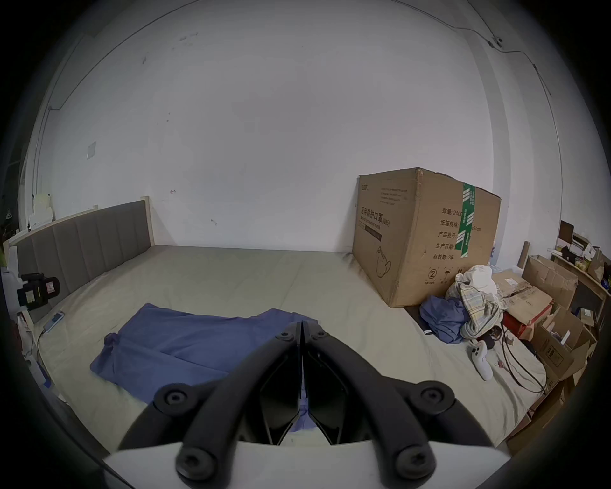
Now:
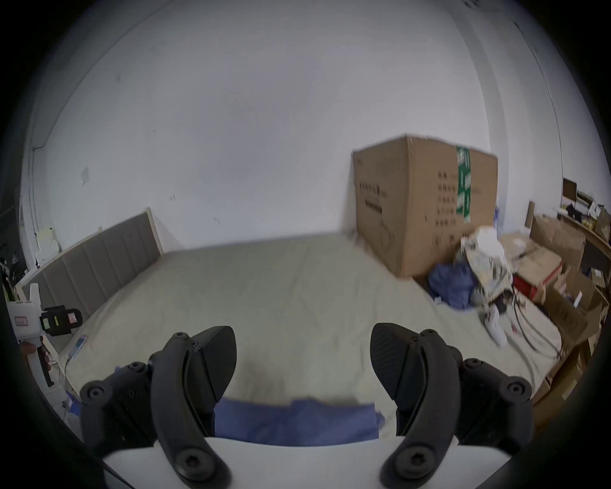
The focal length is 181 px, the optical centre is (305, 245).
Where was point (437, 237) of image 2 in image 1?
[433, 270]
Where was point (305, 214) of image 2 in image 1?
[303, 230]
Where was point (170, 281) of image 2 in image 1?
[156, 274]
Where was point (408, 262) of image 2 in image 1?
[401, 291]
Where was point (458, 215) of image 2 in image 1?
[456, 250]
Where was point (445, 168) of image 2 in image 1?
[450, 204]
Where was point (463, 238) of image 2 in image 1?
[458, 274]
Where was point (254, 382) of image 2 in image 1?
hidden
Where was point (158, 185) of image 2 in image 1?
[162, 175]
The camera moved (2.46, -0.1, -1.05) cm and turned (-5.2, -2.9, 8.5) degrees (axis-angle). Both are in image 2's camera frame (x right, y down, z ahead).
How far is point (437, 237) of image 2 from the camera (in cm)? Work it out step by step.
In image 1: (433, 270)
Lens distortion: too large to triangulate
Estimated depth ≈ 55.2 cm
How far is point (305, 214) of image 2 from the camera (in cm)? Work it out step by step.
In image 1: (303, 230)
Lens distortion: small
Without the rotation = (303, 230) rotated by (5.2, 2.9, -8.5) degrees = (309, 213)
Shift in x = 309 − 305 = 4 px, too small to triangulate
Estimated depth ≈ 114.7 cm
